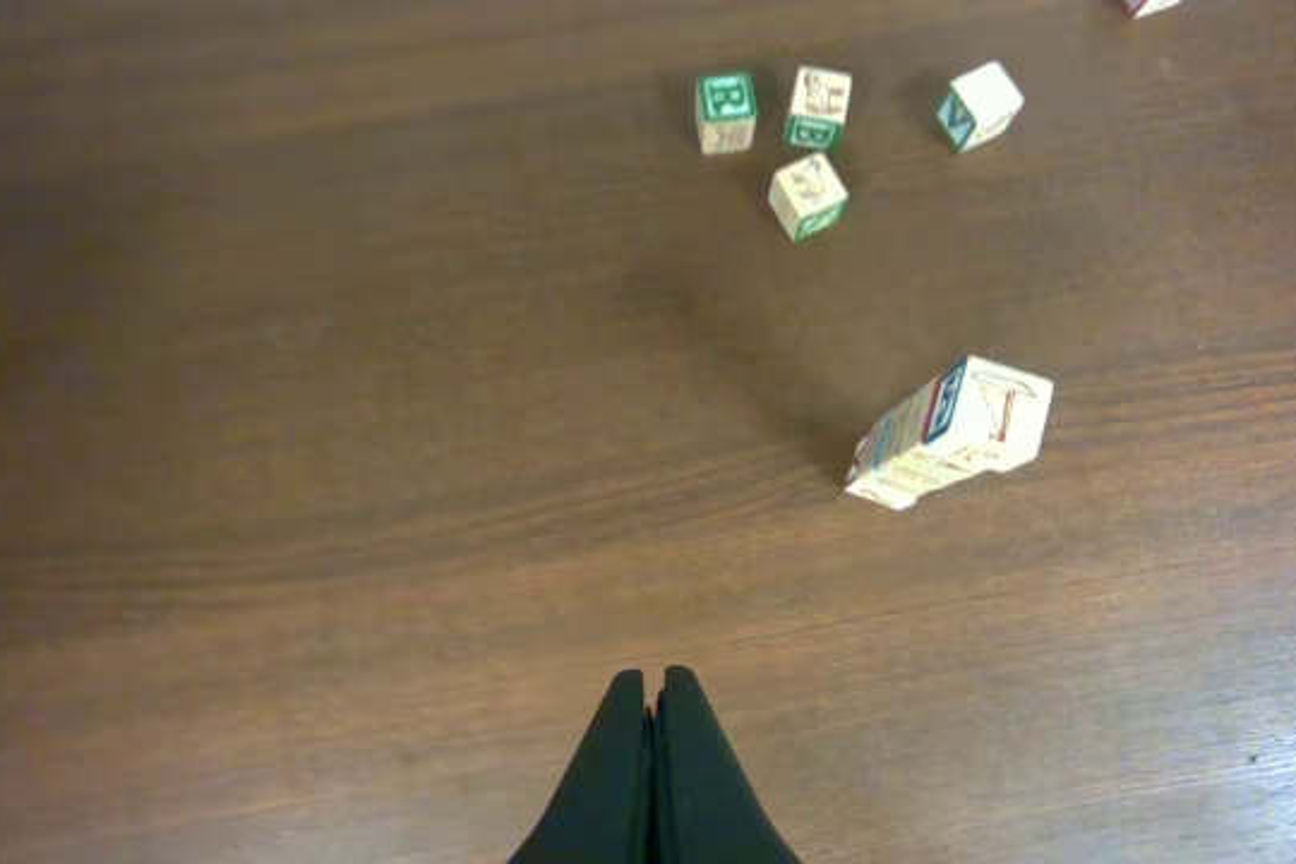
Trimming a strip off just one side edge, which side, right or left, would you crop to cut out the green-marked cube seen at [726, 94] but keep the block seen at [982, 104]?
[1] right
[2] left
[2]
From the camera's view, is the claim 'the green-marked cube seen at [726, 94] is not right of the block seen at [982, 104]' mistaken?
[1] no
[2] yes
[1]
